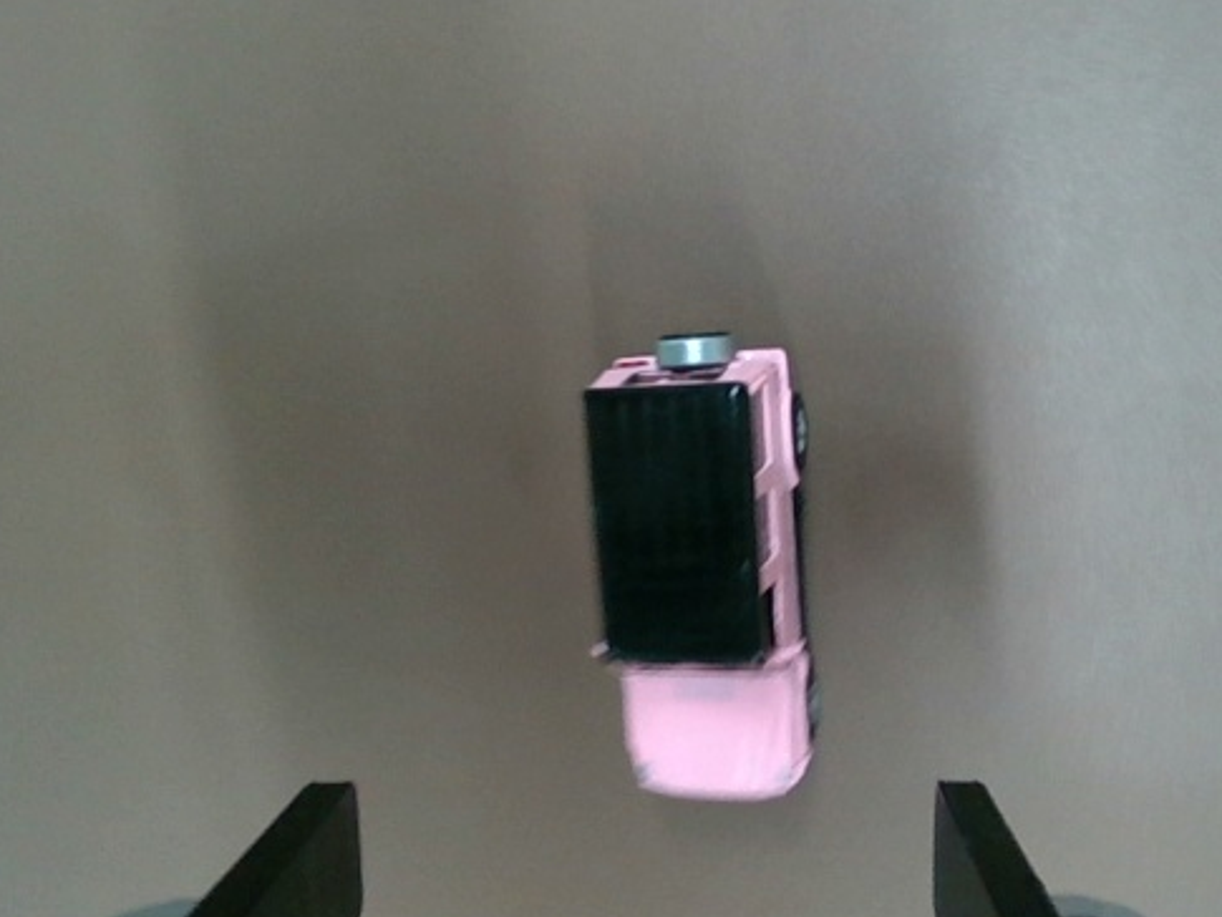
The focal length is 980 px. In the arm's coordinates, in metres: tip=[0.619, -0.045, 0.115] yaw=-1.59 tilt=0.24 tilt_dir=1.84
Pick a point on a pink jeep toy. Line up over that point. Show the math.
Pink jeep toy: pixel (694, 427)
Where the gripper would land: (725, 667)
Error right in the picture ≈ -0.006 m
Error up in the picture ≈ 0.055 m
Picture right, in the arm's axes = (cos(yaw), sin(yaw)) = (cos(-1.59), sin(-1.59)) = (-0.019, -1.000)
Picture up, in the arm's axes = (-sin(yaw), cos(yaw)) = (1.000, -0.019)
Move = error right × picture right + error up × picture up = -0.006 × (-0.019, -1.000) + 0.055 × (1.000, -0.019) = (0.055, 0.005) m
Target = tip + move = (0.619, -0.045) + (0.055, 0.005) = (0.674, -0.040) m
Distance to move = √(0.055² + 0.005²) = 0.055 m
Already lined up (within 0.02 m)? 0.055 ≥ 0.02, so no
